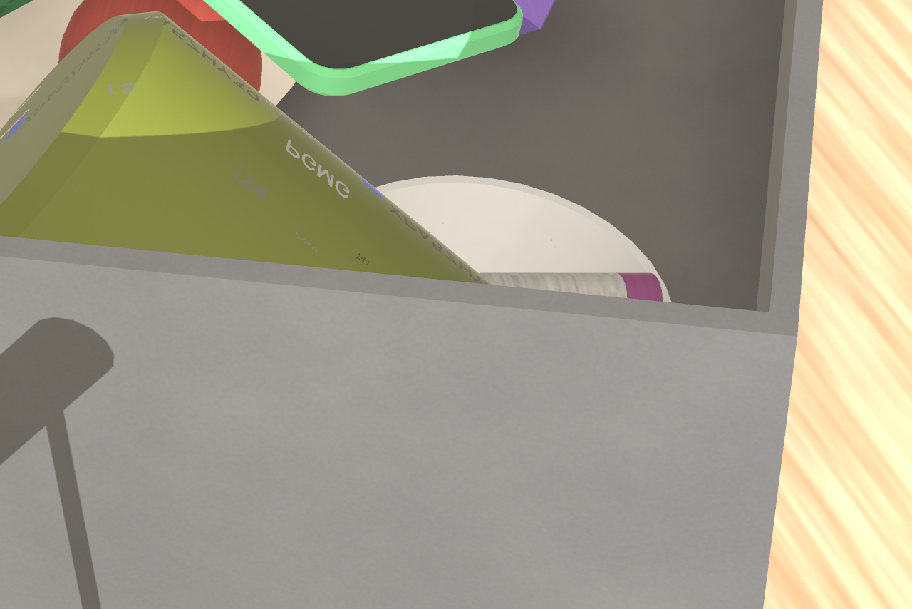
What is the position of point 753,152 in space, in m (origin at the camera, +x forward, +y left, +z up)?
(0.737, -0.090, 0.046)

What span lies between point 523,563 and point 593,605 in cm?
1.6

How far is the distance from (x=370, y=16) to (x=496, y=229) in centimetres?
8.5

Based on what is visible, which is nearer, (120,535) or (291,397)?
(291,397)

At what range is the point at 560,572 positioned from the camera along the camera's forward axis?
43.6cm

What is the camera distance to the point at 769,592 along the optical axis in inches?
24.60

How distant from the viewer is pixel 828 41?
77.8cm

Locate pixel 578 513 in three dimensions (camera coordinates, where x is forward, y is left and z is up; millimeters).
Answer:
(424, -21, -36)

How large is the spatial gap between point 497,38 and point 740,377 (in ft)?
0.858

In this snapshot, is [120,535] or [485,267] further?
[485,267]

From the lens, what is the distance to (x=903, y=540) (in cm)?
63.6

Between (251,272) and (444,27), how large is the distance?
0.809 ft

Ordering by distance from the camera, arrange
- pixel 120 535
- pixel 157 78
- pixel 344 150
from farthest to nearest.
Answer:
pixel 344 150, pixel 157 78, pixel 120 535

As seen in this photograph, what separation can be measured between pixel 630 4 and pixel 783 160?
1.250 ft

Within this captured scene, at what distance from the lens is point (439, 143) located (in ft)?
2.434

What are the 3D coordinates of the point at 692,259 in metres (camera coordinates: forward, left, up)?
(0.705, -0.068, 0.013)

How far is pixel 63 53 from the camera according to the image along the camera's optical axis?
67.6cm

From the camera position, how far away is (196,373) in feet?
1.354

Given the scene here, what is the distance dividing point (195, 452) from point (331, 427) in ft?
0.088

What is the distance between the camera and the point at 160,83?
504 millimetres

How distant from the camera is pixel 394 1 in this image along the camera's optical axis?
0.637 metres

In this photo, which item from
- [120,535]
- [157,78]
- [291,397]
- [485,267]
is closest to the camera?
[291,397]
